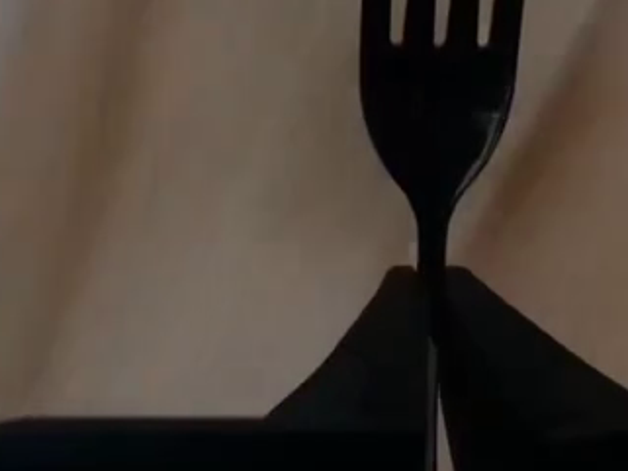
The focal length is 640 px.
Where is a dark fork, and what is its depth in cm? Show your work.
Location: (437, 88)
Opposite edges: (360, 68), (514, 81)
Size in the image = sqrt((514 - 360)^2 + (81 - 68)^2) = 155 px
Physical size ≈ 2.6 cm
Depth = focal length * physical size / size in the image = 640 * 2.6 / 155 = 10.7 cm
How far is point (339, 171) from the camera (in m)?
0.122
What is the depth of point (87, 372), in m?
0.130
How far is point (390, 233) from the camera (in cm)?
12.6
